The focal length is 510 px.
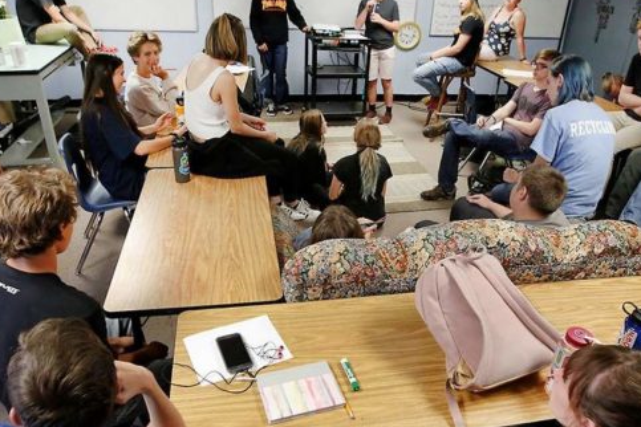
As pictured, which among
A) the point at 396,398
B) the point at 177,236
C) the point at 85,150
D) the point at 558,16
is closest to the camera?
the point at 396,398

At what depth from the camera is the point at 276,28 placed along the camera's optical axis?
20.1 feet

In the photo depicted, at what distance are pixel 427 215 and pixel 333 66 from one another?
3346 millimetres

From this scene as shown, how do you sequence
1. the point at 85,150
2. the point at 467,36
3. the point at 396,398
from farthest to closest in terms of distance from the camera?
the point at 467,36, the point at 85,150, the point at 396,398

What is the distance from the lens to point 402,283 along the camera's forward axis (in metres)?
1.88

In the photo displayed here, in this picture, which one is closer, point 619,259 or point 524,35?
point 619,259

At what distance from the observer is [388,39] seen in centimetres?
617

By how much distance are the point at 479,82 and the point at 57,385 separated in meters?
7.35

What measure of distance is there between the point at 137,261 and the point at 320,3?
5332 millimetres

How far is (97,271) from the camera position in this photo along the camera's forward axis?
3.34 metres

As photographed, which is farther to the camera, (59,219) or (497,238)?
(497,238)

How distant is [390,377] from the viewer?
1.49 m

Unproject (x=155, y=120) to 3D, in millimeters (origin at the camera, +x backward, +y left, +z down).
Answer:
(-3803, 1194, -676)

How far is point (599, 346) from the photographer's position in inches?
42.3

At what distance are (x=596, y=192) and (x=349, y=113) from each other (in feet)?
12.7

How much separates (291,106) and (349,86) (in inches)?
35.7

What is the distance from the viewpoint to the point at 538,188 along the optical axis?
2.09 metres

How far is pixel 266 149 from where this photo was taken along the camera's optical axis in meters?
3.14

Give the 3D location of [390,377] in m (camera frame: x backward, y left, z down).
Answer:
(-1.49, -0.21, 0.49)

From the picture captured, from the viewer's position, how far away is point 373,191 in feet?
9.91

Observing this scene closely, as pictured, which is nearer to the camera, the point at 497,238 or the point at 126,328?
the point at 497,238

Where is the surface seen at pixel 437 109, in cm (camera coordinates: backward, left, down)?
(-624, -144, -126)

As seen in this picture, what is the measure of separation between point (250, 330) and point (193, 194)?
121 centimetres
